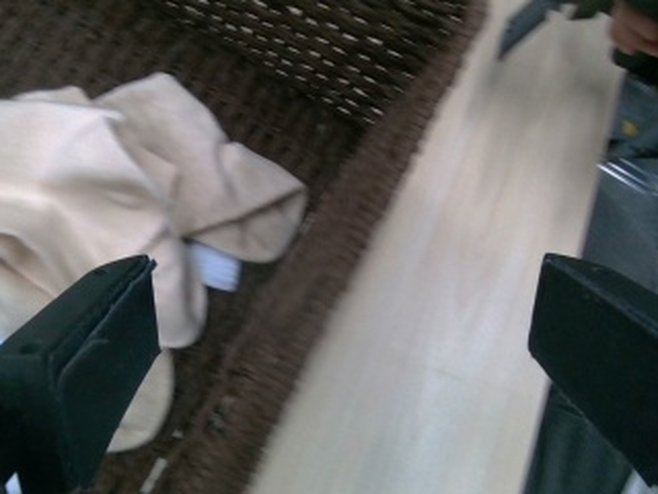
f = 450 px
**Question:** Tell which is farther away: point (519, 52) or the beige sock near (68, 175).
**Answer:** Point (519, 52).

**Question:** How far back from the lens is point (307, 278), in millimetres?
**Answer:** Around 163 millimetres.

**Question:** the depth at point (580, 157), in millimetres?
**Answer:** Around 356 millimetres.

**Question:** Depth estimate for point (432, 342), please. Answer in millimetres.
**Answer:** Around 269 millimetres.

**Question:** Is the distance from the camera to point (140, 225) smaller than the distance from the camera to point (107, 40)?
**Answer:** Yes.

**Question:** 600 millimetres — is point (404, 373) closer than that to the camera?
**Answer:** Yes.

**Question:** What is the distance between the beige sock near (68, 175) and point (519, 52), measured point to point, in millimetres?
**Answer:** Around 348 millimetres.

